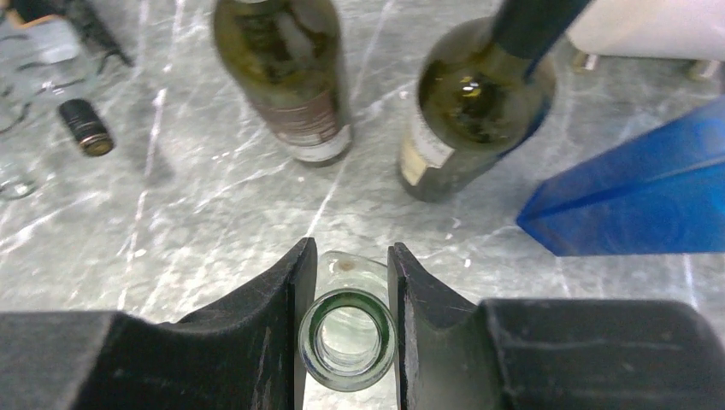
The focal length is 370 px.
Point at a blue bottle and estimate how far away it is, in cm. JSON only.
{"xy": [635, 202], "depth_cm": 21.4}
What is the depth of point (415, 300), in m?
0.084
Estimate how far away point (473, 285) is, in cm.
36.6
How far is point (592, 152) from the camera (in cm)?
38.8
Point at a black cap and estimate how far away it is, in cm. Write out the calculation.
Pixel: (76, 111)
Edge pixels: (69, 100), (104, 155)
Span in pixels = √((104 − 69)² + (155 − 100)²) = 65 px
True span ≈ 5.5 cm
Depth = focal length × true span ÷ span in pixels = 370 × 5.5 ÷ 65 = 31.3 cm
